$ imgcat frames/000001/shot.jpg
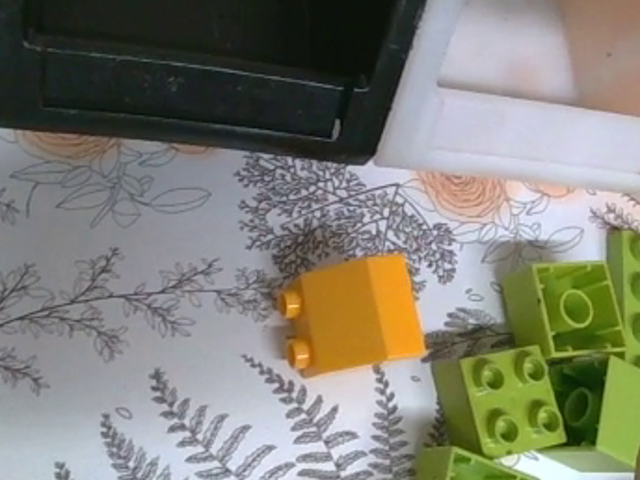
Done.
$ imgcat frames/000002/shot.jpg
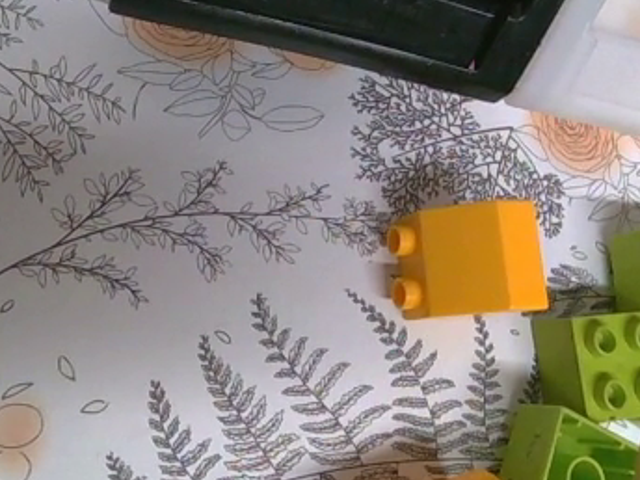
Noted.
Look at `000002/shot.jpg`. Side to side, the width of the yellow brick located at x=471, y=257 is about 43 mm.
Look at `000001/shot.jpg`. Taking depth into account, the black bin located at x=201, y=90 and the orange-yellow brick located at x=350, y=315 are 81 mm apart.
